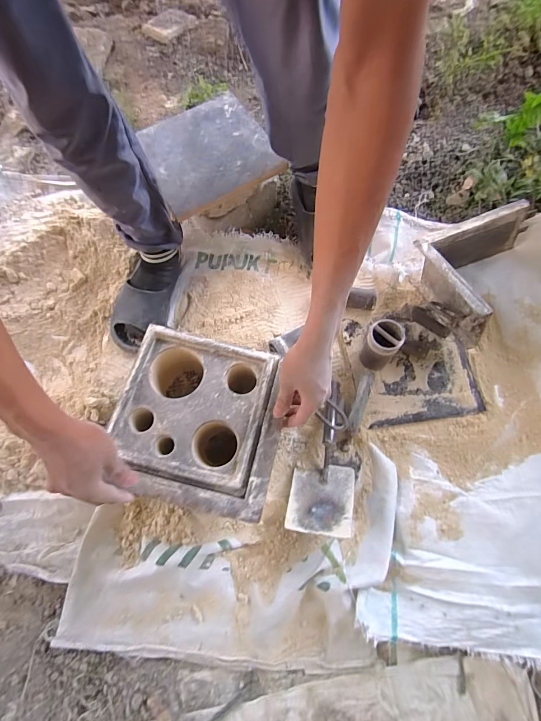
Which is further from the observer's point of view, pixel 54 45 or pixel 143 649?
pixel 143 649

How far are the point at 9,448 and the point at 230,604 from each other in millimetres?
500

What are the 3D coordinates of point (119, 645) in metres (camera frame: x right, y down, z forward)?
(-0.236, 0.446, 0.517)

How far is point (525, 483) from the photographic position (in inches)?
23.20

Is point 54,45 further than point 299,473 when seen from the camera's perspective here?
No

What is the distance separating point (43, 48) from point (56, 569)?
723 mm

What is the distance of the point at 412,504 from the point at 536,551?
20.0 cm

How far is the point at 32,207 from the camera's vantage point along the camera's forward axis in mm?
793

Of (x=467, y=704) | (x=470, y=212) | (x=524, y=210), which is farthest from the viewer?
(x=470, y=212)

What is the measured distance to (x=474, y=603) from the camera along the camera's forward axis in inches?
21.17

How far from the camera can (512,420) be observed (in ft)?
2.080

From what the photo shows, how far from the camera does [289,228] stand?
2.612ft

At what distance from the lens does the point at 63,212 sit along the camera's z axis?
30.58 inches

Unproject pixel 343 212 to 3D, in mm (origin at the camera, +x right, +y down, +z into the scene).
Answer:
(64, -130, 291)

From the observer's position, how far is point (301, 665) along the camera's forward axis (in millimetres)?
536

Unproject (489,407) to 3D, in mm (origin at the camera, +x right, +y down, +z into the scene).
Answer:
(423, 90, 639)

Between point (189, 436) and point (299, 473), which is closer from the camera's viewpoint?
point (189, 436)

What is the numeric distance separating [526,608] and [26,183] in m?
1.361

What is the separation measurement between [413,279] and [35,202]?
0.915m

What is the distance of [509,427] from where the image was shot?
0.628 meters

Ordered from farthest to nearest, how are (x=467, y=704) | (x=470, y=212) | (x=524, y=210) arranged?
(x=470, y=212), (x=524, y=210), (x=467, y=704)

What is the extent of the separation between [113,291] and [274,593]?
670mm

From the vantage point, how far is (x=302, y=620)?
55.2 cm
